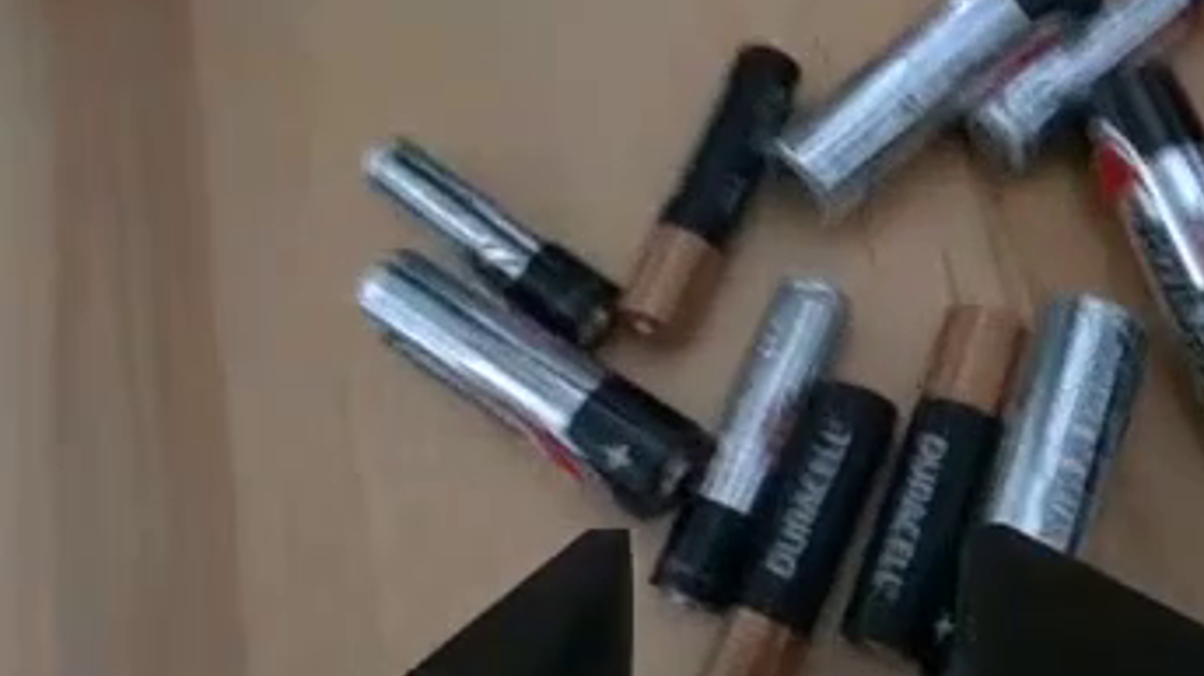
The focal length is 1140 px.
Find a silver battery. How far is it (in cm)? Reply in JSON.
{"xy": [1083, 362], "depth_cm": 13.0}
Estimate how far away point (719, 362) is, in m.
0.150
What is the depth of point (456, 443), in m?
0.153
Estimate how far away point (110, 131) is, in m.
0.183
